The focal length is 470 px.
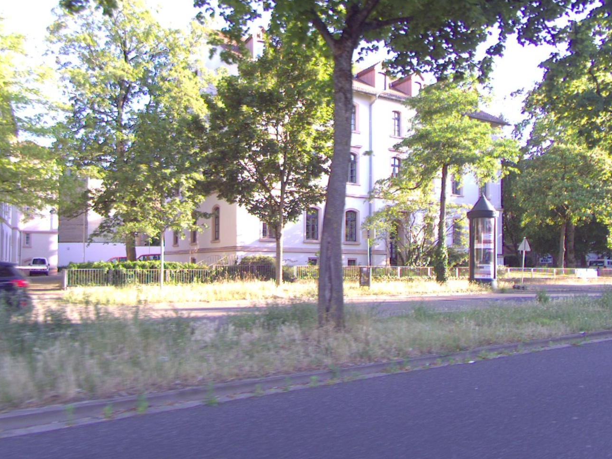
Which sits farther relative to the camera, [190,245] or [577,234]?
[577,234]

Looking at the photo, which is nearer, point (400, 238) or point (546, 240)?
point (400, 238)

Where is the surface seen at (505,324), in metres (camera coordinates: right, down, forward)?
(3.45, 1.61, 8.60)

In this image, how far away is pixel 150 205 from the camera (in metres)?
19.3

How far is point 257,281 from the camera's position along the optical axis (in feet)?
71.8

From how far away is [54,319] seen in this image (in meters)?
5.81

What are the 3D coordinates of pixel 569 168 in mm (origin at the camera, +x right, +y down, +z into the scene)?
(19896, -4390, 38462)

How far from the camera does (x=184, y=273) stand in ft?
79.3

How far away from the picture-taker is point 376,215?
35.7 metres

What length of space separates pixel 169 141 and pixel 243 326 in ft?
36.3

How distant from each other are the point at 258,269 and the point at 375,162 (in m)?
14.5

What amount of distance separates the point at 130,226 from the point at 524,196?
3090 cm

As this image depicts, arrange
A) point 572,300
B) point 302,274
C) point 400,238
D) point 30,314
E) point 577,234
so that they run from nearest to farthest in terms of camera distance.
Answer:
point 30,314, point 572,300, point 302,274, point 400,238, point 577,234

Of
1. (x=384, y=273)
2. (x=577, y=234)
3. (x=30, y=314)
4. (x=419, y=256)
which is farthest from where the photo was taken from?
(x=577, y=234)

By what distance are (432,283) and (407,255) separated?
665cm

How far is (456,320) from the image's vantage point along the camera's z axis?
29.9 feet

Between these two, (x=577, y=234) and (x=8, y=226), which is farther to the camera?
(x=577, y=234)

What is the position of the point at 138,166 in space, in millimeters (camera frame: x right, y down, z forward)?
(-5914, -2139, 15976)

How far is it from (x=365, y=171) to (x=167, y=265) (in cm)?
1810

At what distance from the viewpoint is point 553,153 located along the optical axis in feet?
125

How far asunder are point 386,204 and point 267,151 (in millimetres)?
16943

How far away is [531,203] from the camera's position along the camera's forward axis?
130 ft

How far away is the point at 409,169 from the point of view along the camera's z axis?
26398mm
